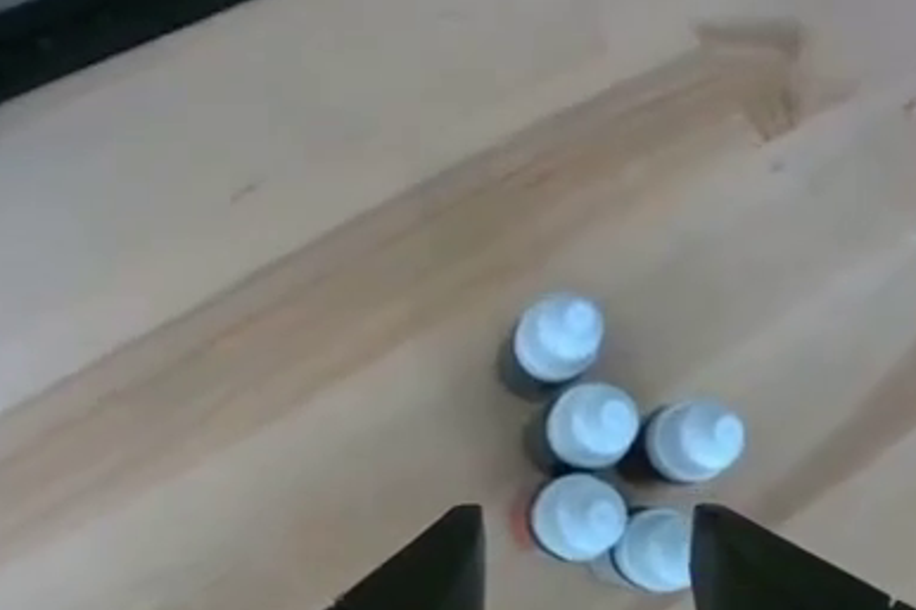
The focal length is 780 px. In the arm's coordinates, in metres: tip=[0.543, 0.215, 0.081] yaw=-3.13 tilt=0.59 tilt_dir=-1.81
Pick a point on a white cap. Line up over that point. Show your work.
White cap: pixel (577, 513)
Going straight down, the gripper lands at: (516, 565)
Offset right in the image ≈ 0.007 m
Offset up in the image ≈ 0.010 m
Image right, in the arm's axes = (cos(yaw), sin(yaw)) = (cos(-3.13), sin(-3.13)) = (-1.000, -0.012)
Image up, in the arm's axes = (-sin(yaw), cos(yaw)) = (0.012, -1.000)
Move = offset right × image right + offset up × image up = 0.007 × (-1.000, -0.012) + 0.010 × (0.012, -1.000) = (-0.007, -0.010) m
Goal = tip + move = (0.543, 0.215) + (-0.007, -0.010) = (0.536, 0.205) m
Length of the move = √((-0.007)² + (-0.010)²) = 0.012 m
Lined up before the move (within 0.02 m)? 0.012 < 0.02, so yes
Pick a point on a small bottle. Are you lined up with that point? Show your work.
Small bottle: pixel (584, 430)
Going straight down, the gripper lands at: (516, 565)
Offset right in the image ≈ 0.008 m
Offset up in the image ≈ 0.026 m
Image right, in the arm's axes = (cos(yaw), sin(yaw)) = (cos(-3.13), sin(-3.13)) = (-1.000, -0.012)
Image up, in the arm's axes = (-sin(yaw), cos(yaw)) = (0.012, -1.000)
Move = offset right × image right + offset up × image up = 0.008 × (-1.000, -0.012) + 0.026 × (0.012, -1.000) = (-0.008, -0.026) m
Goal = tip + move = (0.543, 0.215) + (-0.008, -0.026) = (0.535, 0.189) m
Length of the move = √((-0.008)² + (-0.026)²) = 0.027 m
Lined up (within 0.02 m)? 0.027 ≥ 0.02, so no
